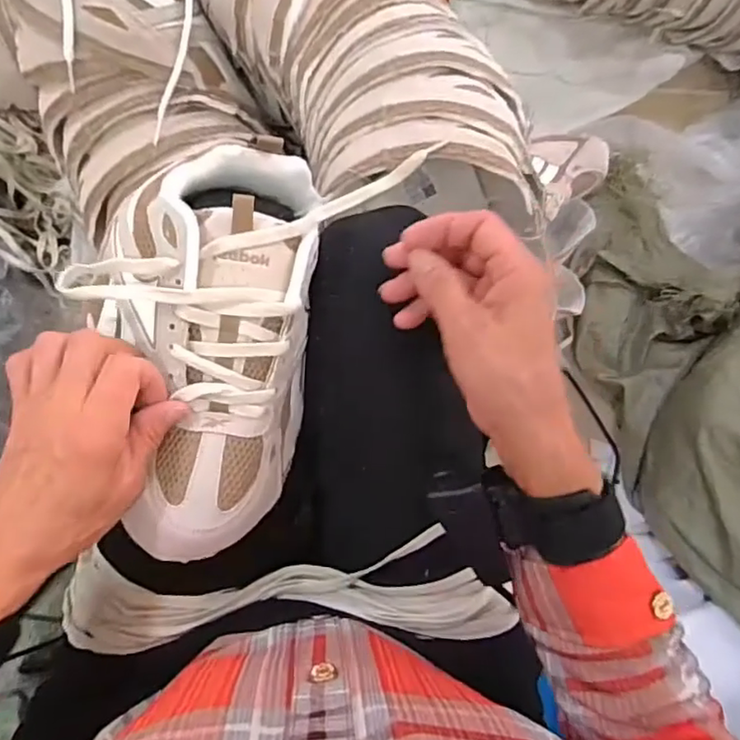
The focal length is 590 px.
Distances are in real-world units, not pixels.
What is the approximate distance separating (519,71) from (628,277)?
0.342 m

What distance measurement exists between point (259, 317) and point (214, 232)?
0.171 ft

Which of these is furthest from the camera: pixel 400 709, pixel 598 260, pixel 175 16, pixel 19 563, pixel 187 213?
pixel 598 260

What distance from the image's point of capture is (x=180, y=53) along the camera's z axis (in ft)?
1.380

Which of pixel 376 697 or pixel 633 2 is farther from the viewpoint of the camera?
pixel 633 2

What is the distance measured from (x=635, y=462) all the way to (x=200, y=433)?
65.8 centimetres

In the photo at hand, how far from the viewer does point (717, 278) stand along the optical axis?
2.544ft

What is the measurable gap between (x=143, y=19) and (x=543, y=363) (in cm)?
35.8

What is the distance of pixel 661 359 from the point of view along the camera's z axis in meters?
0.778

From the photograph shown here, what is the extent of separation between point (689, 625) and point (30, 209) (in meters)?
1.035

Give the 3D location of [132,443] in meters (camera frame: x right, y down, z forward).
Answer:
(-0.126, 0.039, 0.313)

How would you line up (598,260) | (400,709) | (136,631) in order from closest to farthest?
(400,709)
(136,631)
(598,260)

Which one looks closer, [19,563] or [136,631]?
[19,563]

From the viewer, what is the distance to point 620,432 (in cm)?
81.7

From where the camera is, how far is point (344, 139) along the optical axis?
0.401 metres

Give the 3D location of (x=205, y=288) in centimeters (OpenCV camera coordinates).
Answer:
(-9.0, -4.5, 32.4)

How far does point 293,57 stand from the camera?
1.423ft

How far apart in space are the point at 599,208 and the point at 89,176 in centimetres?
65.4

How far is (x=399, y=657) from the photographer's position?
0.294 metres

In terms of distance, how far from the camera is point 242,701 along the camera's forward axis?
246mm

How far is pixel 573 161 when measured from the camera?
2.045 ft

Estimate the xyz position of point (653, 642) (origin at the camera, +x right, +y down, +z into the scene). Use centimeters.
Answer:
(13.8, 13.2, 28.6)

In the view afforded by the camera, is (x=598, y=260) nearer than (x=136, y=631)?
No
